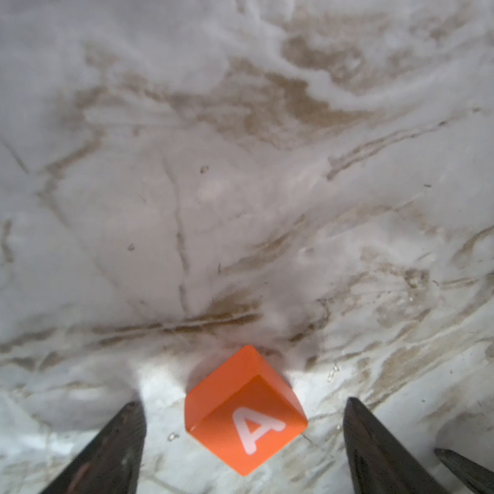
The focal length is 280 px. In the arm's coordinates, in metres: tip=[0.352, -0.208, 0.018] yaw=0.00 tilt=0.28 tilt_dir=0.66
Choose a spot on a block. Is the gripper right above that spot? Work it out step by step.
Block: at (245, 413)
Going straight down, the gripper lands at: (243, 414)
Offset right in the picture ≈ -0.001 m
Offset up in the picture ≈ 0.008 m
Picture right, in the arm's axes = (cos(yaw), sin(yaw)) = (cos(0.00), sin(0.00)) = (1.000, 0.000)
Picture up, in the arm's axes = (-sin(yaw), cos(yaw)) = (0.000, 1.000)
Move = offset right × picture right + offset up × picture up = -0.001 × (1.000, 0.000) + 0.008 × (0.000, 1.000) = (-0.001, 0.008) m
New position = tip + move = (0.352, -0.208) + (-0.001, 0.008) = (0.351, -0.200) m
Length of the move = √((-0.001)² + 0.008²) = 0.008 m
Lined up (within 0.02 m)? 0.008 < 0.02, so yes
